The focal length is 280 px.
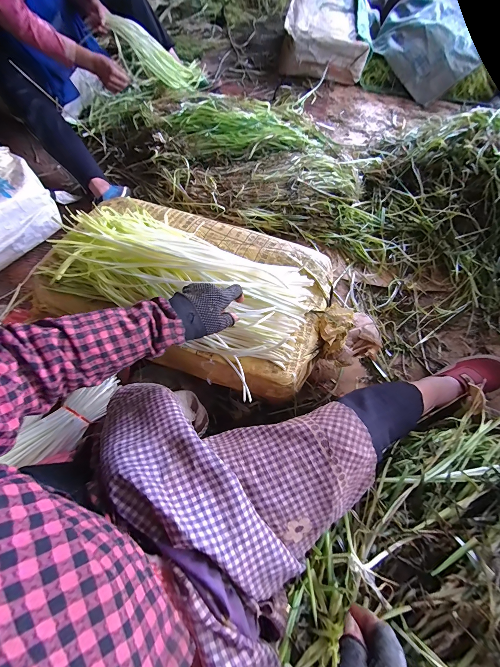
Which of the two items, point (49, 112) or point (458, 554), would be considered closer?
point (458, 554)

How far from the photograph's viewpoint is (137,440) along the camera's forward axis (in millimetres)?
361

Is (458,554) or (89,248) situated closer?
(458,554)

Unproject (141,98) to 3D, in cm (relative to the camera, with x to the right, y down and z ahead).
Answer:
(-43.5, -94.4, 108.7)

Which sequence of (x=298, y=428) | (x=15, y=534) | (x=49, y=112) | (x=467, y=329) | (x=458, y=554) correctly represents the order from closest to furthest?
1. (x=15, y=534)
2. (x=298, y=428)
3. (x=458, y=554)
4. (x=467, y=329)
5. (x=49, y=112)

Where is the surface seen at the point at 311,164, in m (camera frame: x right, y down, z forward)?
(0.199, -0.542, 0.864)

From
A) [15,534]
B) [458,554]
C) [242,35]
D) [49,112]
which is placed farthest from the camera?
[242,35]

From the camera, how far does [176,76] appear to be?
1037 mm

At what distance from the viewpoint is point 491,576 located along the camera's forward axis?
381 millimetres

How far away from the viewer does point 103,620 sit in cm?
17.9

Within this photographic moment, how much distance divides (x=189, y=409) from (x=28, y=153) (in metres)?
1.211

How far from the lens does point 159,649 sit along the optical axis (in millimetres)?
200

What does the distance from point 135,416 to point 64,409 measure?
262mm

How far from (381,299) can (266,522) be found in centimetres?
67.1

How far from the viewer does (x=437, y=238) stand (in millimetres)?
791

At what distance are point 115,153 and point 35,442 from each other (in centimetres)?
99.8

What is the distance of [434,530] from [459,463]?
4.78 inches

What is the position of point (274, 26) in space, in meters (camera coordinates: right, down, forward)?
(0.133, -1.617, 1.404)

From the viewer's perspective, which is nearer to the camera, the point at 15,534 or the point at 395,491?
the point at 15,534

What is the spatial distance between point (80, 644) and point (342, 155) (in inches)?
45.04

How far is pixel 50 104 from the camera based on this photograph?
86.2 centimetres

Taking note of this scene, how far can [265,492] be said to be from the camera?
0.337m

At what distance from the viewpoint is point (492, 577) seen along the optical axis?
1.245 feet
